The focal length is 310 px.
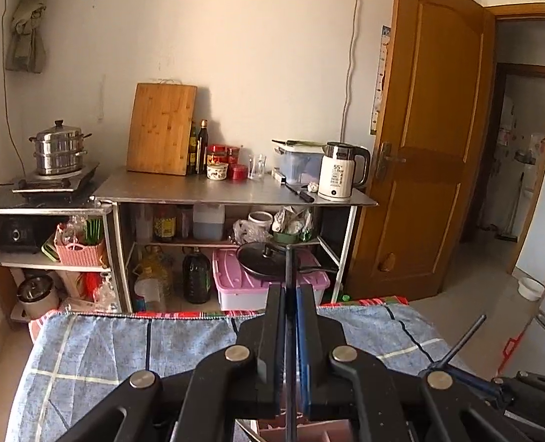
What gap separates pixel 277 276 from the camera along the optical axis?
4.430 feet

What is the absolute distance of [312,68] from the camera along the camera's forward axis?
4.896 feet

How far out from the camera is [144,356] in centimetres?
44.3

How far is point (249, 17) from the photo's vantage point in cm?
131.8

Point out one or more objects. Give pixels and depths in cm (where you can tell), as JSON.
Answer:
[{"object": "blue checked tablecloth", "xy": [97, 364], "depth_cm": 40.3}, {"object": "thin dark chopstick", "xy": [290, 438]}]

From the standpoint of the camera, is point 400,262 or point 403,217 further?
point 400,262

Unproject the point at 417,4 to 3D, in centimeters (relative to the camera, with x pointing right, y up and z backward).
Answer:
(69.4, 107.3, -110.3)

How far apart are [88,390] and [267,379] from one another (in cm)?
44.7

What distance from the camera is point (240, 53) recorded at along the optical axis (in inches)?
54.50

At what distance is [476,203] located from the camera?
2821 millimetres

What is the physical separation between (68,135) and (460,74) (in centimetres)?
195.4

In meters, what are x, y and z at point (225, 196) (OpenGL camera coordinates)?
(-0.195, 0.100, -1.247)

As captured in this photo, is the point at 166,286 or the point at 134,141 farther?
the point at 166,286

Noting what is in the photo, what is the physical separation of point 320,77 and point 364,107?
0.325 metres

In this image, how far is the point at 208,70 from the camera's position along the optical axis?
1.386 metres

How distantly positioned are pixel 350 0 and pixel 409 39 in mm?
480

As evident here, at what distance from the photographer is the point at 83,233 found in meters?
1.100

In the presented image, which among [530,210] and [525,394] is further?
[530,210]
